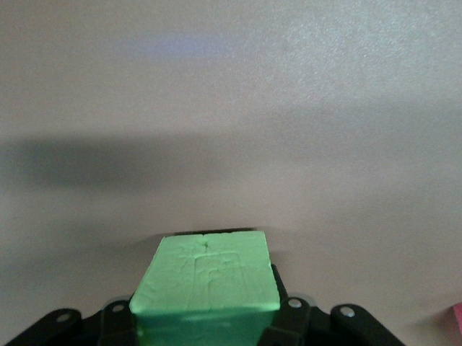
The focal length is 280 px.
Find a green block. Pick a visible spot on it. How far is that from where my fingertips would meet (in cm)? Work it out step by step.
Where the fingertips would meet: pixel (214, 275), depth ≈ 16.4 cm
Green block: pixel (207, 290), depth ≈ 11.3 cm
Forward = object depth − fingertip depth = 11.3 − 16.4 = -5.1 cm
Right of the fingertips ≈ 0.1 cm
Down from the fingertips ≈ -1.3 cm
Distance = √(forward² + right² + down²) = √((-5.1)² + 0.1² + (-1.3)²) = 5.3 cm
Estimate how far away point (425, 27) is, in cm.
14.2
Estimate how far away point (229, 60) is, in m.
0.145
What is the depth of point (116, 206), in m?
0.165
